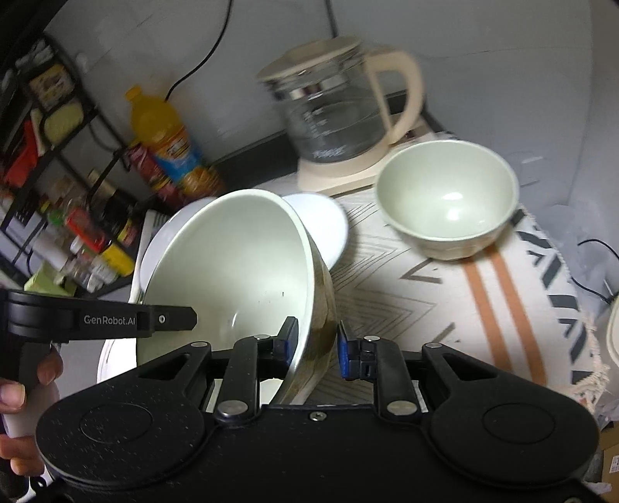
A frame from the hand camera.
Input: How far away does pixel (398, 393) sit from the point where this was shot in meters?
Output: 0.062
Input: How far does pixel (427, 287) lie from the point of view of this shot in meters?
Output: 0.288
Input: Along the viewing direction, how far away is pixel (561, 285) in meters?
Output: 0.219
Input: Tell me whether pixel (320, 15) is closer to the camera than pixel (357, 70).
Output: No
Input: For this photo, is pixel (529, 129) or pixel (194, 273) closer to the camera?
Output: pixel (194, 273)
